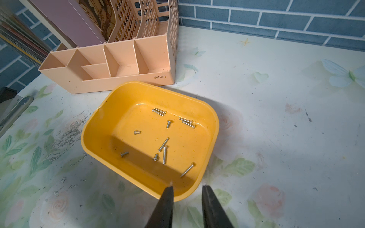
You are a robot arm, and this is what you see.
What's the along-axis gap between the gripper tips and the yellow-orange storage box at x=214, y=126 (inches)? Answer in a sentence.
The forward offset of the yellow-orange storage box at x=214, y=126 from the gripper's fingertips along the tool axis is 5.4 inches.
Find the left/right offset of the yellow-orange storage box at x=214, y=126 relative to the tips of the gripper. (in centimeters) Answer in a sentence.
Measured sideways from the fingers, the position of the yellow-orange storage box at x=214, y=126 is 5.2 centimeters to the right.
